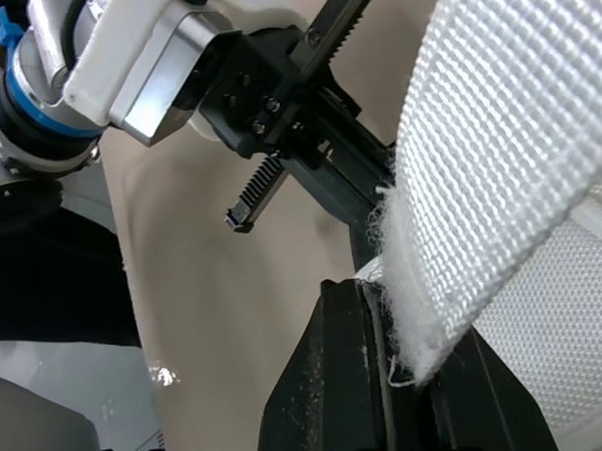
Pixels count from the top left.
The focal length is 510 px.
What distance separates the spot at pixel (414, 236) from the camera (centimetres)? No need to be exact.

7 cm

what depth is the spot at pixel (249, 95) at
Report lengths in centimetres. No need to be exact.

18 cm

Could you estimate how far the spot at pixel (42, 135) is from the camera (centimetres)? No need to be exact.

28 cm

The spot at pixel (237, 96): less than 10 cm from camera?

Nope

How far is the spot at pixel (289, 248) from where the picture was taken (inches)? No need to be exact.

11 in

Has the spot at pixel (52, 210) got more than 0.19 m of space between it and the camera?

Yep

